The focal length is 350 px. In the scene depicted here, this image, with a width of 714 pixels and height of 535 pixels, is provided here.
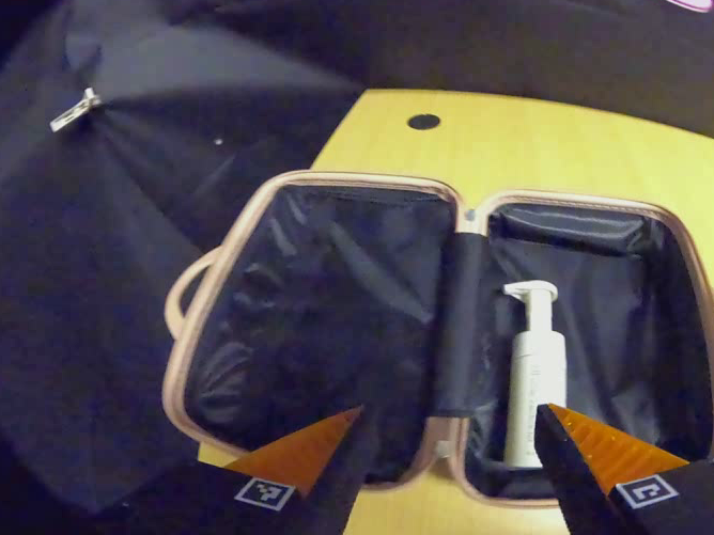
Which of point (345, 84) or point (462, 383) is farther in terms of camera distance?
point (345, 84)

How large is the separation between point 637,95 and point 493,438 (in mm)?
651

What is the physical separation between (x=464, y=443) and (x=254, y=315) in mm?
238

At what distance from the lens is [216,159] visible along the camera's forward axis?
626mm

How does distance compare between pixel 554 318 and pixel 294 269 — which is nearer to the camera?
pixel 554 318

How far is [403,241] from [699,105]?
631 millimetres

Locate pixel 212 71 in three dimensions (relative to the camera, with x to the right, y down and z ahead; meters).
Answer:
(-0.301, -0.384, 0.491)

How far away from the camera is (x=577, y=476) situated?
2.74 inches

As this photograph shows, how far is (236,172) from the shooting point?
67.1 cm

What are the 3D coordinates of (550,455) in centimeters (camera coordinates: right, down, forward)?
(6.4, 8.1, 9.5)

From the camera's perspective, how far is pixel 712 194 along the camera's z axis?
31.9cm

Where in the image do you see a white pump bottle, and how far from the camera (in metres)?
[534, 376], 0.233 metres

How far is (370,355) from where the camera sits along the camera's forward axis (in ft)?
0.968

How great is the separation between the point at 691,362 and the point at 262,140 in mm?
781

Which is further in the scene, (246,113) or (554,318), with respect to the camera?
(246,113)

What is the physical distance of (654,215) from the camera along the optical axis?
0.242 meters

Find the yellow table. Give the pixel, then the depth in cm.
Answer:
[584,157], 41.7 cm

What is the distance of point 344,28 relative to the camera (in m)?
0.456

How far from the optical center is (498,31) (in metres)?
0.384
